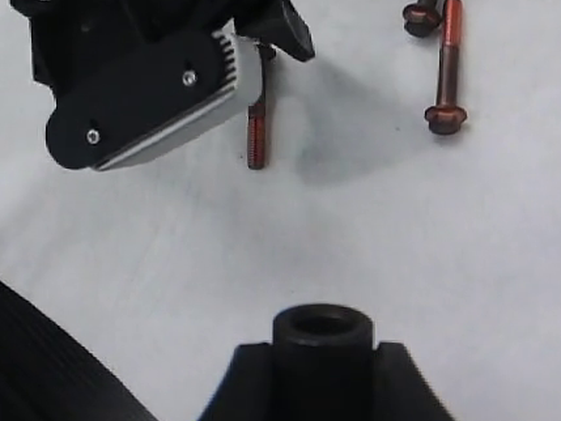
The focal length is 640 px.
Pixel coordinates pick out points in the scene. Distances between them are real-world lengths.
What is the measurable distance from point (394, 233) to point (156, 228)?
0.12m

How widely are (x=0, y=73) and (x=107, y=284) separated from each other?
140 millimetres

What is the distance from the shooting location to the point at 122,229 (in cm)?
33.6

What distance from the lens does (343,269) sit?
0.961 feet

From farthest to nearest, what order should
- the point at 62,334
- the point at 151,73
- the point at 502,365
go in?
the point at 62,334 → the point at 502,365 → the point at 151,73

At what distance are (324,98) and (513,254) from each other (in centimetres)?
11.3

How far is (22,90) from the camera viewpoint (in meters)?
0.36

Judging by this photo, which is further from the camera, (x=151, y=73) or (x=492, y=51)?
(x=492, y=51)

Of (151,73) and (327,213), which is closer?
(151,73)

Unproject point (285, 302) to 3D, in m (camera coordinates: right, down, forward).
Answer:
(0.003, 0.043, 0.300)

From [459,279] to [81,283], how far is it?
19.0 cm

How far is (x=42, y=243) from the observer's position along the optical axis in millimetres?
346

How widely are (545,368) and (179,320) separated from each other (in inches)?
6.60

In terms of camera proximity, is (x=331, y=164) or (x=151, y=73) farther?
(x=331, y=164)

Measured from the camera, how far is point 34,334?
33.6cm

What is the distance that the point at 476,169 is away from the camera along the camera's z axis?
0.909 ft

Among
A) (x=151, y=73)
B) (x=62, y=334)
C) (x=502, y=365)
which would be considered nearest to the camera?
(x=151, y=73)

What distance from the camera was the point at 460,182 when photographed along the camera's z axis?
0.28 m

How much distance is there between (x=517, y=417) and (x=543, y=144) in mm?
114

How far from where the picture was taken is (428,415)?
0.09 meters

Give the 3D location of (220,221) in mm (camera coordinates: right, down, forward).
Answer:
(-30, 5, 319)

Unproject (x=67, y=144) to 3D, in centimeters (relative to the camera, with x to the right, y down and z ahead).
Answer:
(-6.9, -2.1, 21.1)

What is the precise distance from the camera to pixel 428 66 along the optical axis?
291 millimetres
